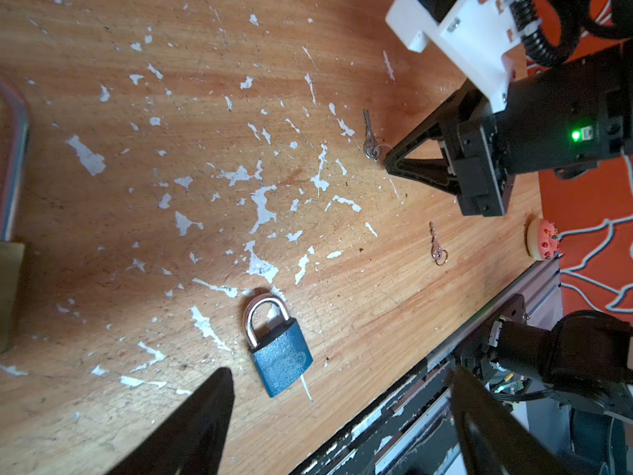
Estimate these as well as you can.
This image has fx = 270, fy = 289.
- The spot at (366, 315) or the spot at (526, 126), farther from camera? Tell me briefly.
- The spot at (366, 315), by depth.
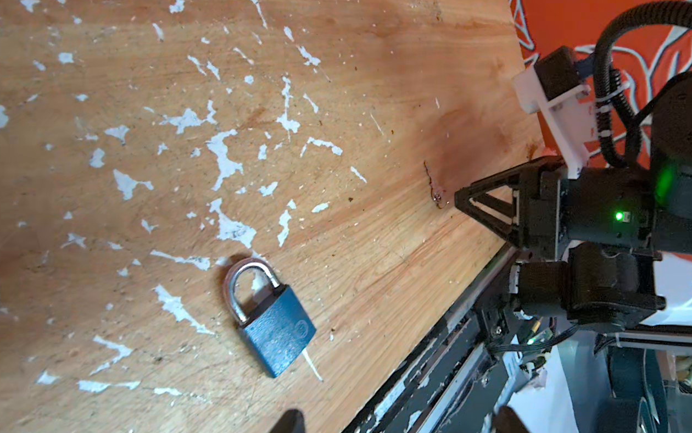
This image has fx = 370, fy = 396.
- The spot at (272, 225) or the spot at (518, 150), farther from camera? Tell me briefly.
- The spot at (518, 150), by depth.
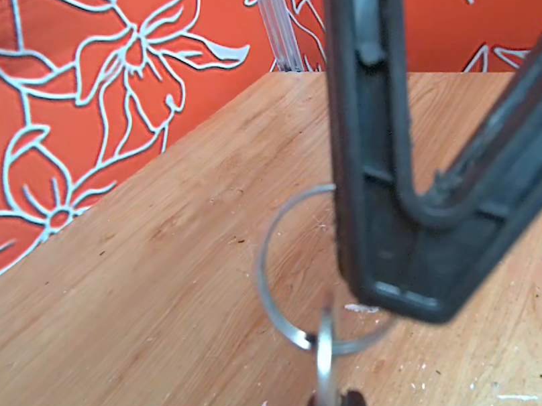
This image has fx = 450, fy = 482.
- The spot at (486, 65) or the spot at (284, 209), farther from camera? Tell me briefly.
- The spot at (486, 65), by depth.
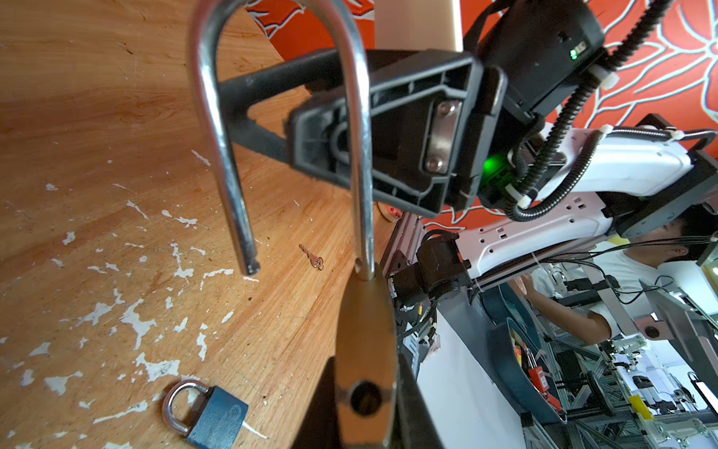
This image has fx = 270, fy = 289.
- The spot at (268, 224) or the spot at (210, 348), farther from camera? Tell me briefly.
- The spot at (268, 224), by depth.
